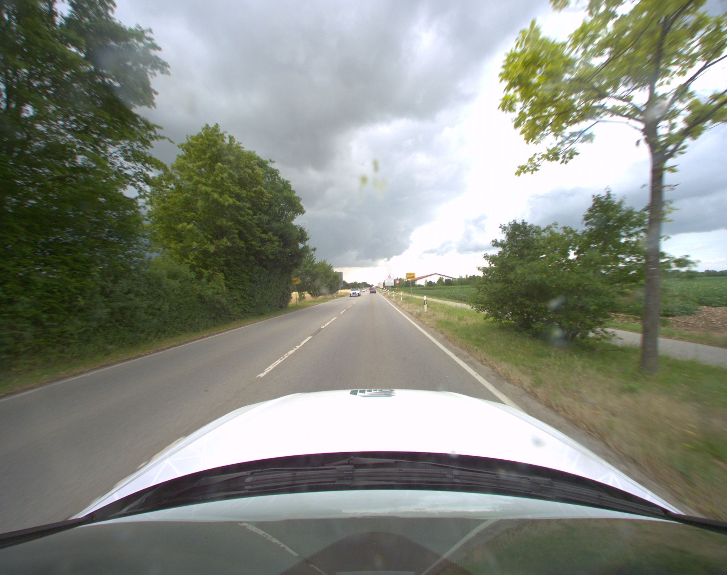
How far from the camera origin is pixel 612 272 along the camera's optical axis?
17.4 ft

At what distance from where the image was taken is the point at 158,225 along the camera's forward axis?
11.6m

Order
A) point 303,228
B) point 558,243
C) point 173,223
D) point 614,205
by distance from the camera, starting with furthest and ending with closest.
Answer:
1. point 303,228
2. point 173,223
3. point 558,243
4. point 614,205

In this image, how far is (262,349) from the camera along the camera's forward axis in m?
7.08

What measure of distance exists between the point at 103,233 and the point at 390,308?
15967mm

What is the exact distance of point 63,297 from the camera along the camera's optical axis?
668 cm

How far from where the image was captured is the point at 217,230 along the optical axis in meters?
14.0

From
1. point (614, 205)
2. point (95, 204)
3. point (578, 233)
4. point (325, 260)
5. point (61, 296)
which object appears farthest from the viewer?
point (325, 260)

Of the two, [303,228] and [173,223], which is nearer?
[173,223]

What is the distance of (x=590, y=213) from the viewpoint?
17.3 ft

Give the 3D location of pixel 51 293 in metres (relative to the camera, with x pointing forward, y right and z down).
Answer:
(6.41, -7.46, 0.18)

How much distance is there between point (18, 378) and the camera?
17.8ft

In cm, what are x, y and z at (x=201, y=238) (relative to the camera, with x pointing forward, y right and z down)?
(1226, -755, -210)

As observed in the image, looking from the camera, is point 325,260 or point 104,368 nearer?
point 104,368

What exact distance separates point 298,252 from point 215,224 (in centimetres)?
691

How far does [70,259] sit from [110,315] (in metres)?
1.84

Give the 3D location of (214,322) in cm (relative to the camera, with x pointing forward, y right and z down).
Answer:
(1287, -729, 171)

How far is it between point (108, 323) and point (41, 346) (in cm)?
140

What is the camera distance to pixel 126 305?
320 inches

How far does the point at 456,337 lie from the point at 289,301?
66.1 feet

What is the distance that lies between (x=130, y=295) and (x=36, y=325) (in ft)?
7.12

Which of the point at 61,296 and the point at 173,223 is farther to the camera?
the point at 173,223

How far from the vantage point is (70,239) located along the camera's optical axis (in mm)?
6923
